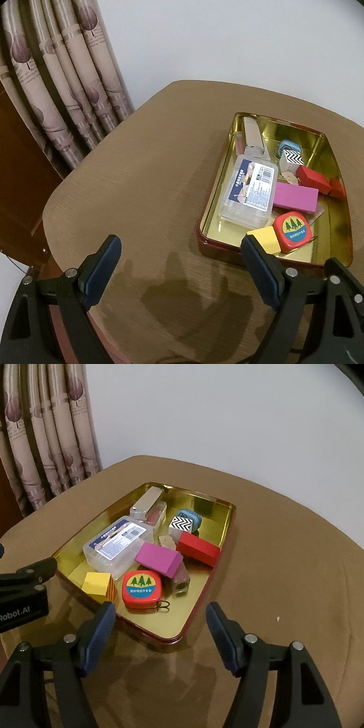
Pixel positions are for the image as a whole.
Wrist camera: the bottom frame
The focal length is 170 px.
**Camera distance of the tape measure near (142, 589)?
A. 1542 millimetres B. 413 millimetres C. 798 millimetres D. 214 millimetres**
D

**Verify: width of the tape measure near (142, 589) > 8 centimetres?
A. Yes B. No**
B

